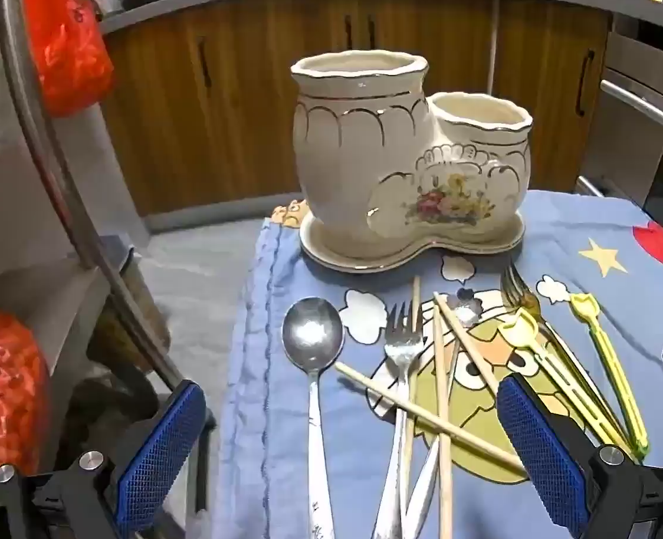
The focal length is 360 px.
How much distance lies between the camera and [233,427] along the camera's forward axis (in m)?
0.19

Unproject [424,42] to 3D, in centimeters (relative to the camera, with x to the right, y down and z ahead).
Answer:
(25.5, -64.7, 86.3)

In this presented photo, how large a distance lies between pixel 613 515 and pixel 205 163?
1.18 m

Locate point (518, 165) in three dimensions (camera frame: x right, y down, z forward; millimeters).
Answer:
(125, -72, 216)

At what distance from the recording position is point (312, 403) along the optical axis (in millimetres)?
198

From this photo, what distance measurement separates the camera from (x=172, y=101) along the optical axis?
910 millimetres

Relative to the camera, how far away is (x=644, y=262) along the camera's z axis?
0.26m

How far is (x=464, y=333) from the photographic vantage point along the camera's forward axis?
220 millimetres

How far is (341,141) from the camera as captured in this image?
0.642ft

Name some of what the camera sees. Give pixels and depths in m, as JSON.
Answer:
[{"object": "cream ceramic utensil holder", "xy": [404, 155], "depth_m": 0.201}, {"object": "metal fork", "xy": [396, 421], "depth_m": 0.183}, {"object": "gold fork", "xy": [518, 292], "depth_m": 0.237}, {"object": "metal spoon", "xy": [314, 355], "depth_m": 0.220}]

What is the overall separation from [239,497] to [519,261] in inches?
10.55

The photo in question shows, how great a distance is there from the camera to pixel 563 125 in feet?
2.13

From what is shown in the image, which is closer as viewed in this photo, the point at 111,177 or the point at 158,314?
the point at 158,314

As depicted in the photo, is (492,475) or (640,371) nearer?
(492,475)

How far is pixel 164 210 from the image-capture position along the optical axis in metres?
1.17

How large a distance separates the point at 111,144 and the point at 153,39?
0.37m

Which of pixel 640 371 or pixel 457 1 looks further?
pixel 457 1

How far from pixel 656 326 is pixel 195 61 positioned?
3.615 feet
